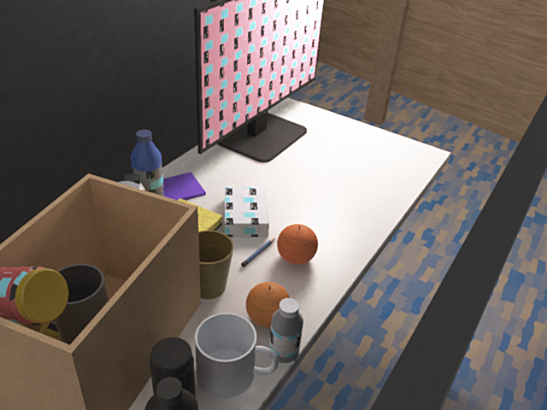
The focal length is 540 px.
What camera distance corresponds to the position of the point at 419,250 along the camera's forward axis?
245.8 cm

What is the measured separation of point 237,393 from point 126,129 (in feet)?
3.10

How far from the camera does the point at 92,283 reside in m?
0.80

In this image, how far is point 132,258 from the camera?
952 mm

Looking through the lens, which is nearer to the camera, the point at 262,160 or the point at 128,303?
the point at 128,303

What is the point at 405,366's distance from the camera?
20.6 centimetres

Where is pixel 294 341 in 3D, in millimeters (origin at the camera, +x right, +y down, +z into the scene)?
(33, 213, 850)

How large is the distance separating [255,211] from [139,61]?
24.68 inches

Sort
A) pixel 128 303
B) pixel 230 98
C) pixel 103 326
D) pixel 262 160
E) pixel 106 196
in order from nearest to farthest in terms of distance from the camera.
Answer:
pixel 103 326, pixel 128 303, pixel 106 196, pixel 230 98, pixel 262 160

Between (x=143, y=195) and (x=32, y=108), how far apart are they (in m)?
0.56

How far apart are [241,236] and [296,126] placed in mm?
476

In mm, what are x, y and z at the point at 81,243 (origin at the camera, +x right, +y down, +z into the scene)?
(-320, 65, 907)

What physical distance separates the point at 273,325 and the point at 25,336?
14.21 inches

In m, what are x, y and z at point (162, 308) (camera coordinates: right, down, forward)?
(-0.166, 0.156, 0.814)

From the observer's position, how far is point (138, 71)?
1.49 metres

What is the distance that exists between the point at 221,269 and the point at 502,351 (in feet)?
4.97

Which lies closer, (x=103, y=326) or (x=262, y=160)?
(x=103, y=326)

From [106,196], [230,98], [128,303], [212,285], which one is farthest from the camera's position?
[230,98]

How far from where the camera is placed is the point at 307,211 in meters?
1.20

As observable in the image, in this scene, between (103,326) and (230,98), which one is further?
(230,98)

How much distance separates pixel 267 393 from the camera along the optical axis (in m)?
0.83

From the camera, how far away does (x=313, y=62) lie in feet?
5.01

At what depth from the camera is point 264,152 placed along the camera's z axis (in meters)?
1.37
